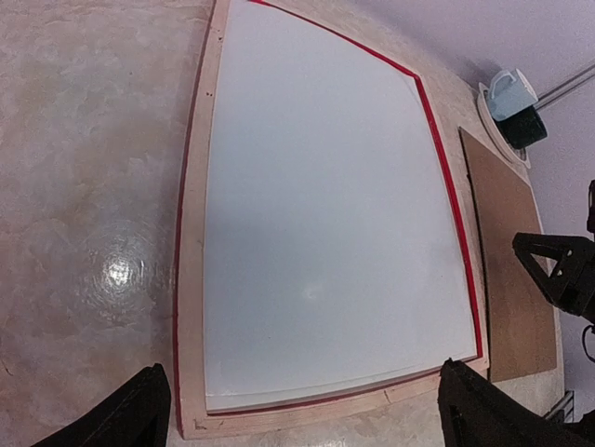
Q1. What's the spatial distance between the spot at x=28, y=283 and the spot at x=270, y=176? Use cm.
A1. 20.0 centimeters

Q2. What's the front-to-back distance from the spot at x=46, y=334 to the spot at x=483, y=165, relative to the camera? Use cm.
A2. 35.2 centimeters

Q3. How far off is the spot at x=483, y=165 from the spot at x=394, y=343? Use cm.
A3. 38.6 centimeters

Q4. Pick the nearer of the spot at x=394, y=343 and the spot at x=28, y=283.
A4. the spot at x=28, y=283

